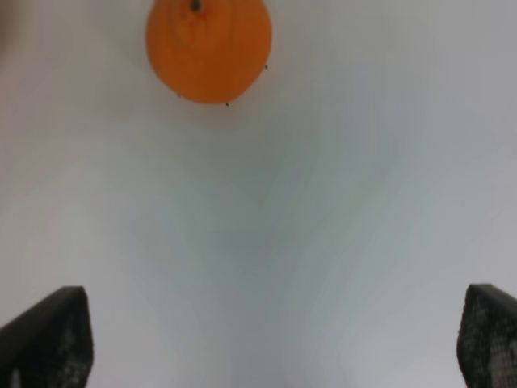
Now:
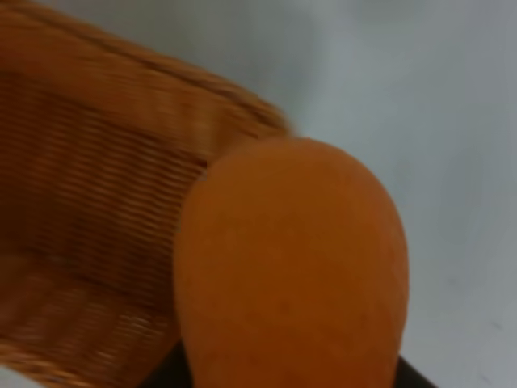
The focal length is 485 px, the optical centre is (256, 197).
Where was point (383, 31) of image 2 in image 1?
out of view
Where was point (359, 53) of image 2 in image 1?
out of view
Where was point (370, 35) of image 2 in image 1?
out of view
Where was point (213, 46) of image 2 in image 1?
out of view
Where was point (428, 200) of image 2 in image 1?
out of view
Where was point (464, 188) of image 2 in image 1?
out of view
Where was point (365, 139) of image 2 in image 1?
out of view
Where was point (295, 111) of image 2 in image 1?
out of view
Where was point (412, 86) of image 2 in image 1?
out of view
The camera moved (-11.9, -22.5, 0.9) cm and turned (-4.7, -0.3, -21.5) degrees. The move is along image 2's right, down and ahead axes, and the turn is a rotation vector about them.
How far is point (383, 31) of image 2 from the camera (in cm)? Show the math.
In image 1: out of view, so can't triangulate
Depth ≈ 34.5 cm
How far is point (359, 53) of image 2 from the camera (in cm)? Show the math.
In image 1: out of view, so can't triangulate
Depth ≈ 34.7 cm
